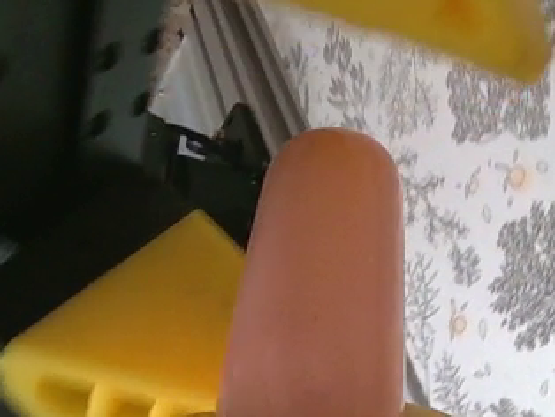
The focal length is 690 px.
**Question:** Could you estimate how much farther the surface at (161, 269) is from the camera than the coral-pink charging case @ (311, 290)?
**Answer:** 43 millimetres

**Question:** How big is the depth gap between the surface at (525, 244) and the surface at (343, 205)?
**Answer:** 200 millimetres

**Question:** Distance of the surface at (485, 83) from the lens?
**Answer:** 328 millimetres

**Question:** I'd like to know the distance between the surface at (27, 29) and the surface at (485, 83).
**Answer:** 257 millimetres

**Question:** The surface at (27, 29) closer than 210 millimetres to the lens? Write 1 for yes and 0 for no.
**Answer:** 1

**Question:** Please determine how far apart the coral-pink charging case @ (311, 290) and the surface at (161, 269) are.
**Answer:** 50 millimetres

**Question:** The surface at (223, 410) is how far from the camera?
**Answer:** 79 millimetres

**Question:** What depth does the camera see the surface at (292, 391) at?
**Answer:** 75 millimetres

